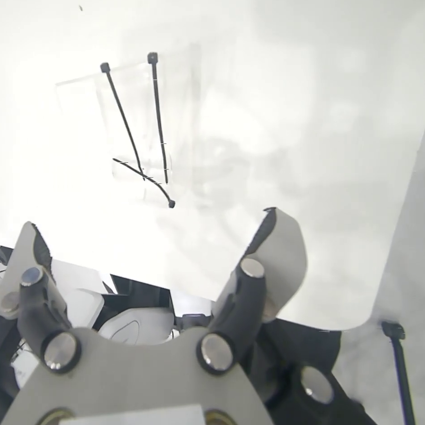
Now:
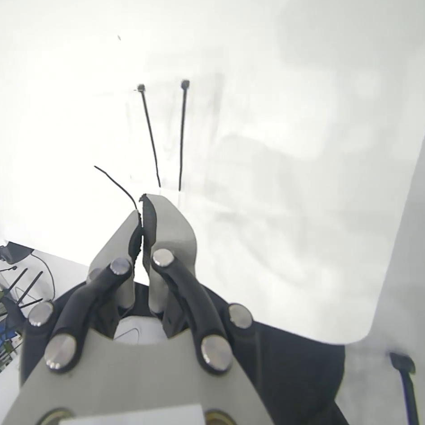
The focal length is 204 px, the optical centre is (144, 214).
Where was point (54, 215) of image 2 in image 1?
[38, 215]
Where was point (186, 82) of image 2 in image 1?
[154, 55]
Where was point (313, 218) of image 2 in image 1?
[307, 202]
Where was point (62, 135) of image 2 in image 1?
[34, 129]
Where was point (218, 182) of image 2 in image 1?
[203, 169]
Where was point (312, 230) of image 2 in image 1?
[306, 215]
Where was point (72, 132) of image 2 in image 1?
[44, 125]
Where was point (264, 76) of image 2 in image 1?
[246, 44]
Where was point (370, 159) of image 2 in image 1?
[367, 134]
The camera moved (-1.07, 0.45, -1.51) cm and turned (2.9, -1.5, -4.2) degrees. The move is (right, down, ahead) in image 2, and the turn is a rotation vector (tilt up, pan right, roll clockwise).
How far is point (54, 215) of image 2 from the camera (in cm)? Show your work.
In image 1: (38, 215)
Lens distortion: small
With the camera's turn undone = (38, 215) rotated by (-2.9, 1.5, 4.2) degrees = (44, 218)
Shift in x = 44 - 54 = -10 px
Pixels from centre = 44 - 144 = -100 px
Depth = (focal length * move right - pixels from centre * move ahead) / shift = (204 * (-1.07) - (-100) * (-1.51)) / (-10) = (-218.28 - 151) / (-10) = -369.28 / (-10) = 36.9 cm
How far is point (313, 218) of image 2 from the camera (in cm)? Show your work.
In image 1: (307, 202)
Lens distortion: small
With the camera's turn undone = (307, 202) rotated by (-2.9, 1.5, 4.2) degrees = (316, 225)
Shift in y = 225 - 218 = 7 px, too small to triangulate
Estimated depth: about 15.4 cm
